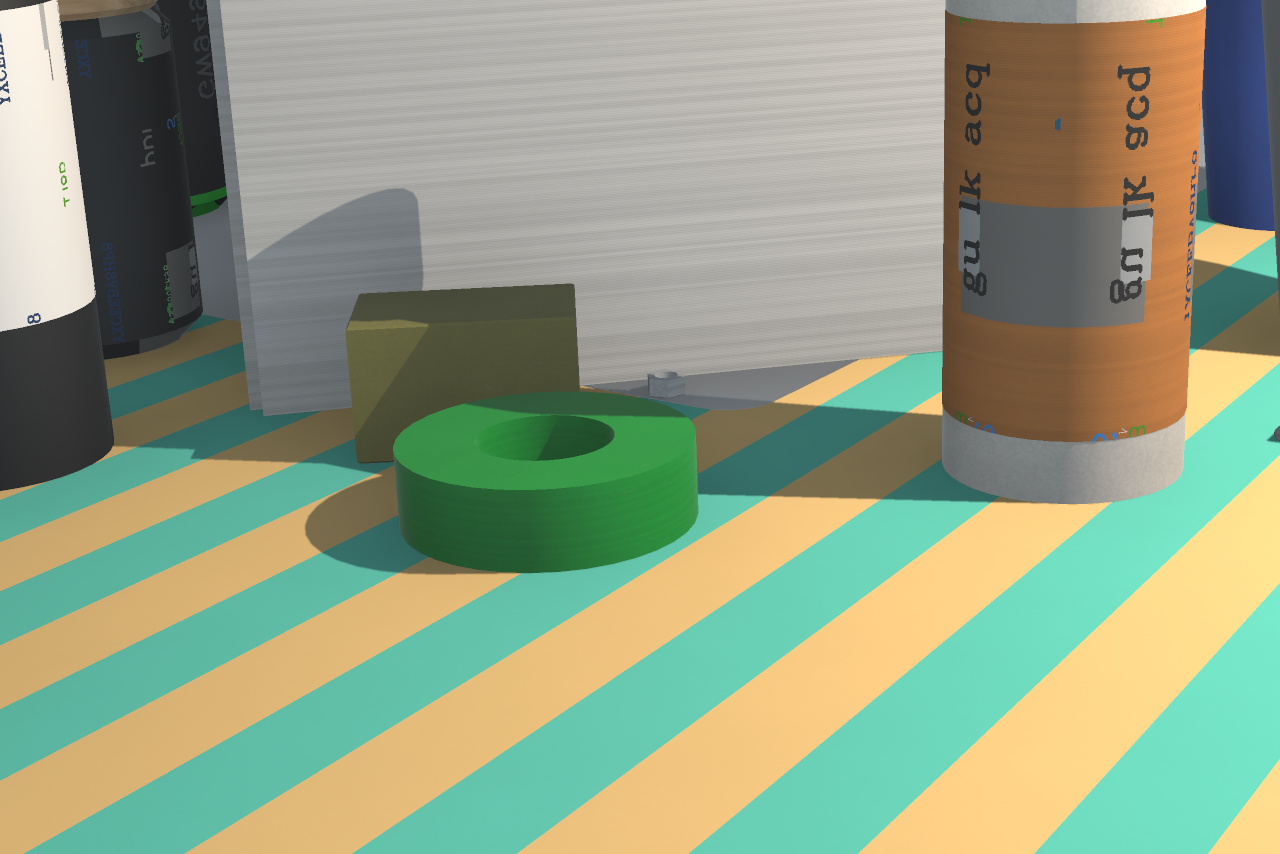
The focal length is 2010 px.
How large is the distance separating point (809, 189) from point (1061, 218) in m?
0.13

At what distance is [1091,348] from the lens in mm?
446

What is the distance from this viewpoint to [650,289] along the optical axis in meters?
0.55

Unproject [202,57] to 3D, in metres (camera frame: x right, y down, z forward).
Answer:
(-0.168, -0.142, 0.773)

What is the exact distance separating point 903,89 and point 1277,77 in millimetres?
100

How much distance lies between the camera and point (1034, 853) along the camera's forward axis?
1.035 ft

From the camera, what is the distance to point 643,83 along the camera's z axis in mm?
536

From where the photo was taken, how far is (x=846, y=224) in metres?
0.56

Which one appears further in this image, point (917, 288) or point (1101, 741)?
point (917, 288)

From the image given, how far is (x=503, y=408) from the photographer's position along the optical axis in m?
0.48

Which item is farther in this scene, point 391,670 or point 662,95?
point 662,95

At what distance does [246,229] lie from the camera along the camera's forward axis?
0.53 m

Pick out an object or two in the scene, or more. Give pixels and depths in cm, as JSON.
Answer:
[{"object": "block", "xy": [453, 354], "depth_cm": 49.5}]

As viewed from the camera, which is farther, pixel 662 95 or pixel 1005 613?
pixel 662 95

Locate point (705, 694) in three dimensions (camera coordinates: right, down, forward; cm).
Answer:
(1.2, 5.0, 37.3)

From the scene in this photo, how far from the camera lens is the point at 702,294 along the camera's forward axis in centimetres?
55.7

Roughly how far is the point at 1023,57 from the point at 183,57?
1.396ft

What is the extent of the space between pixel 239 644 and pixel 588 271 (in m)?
0.18
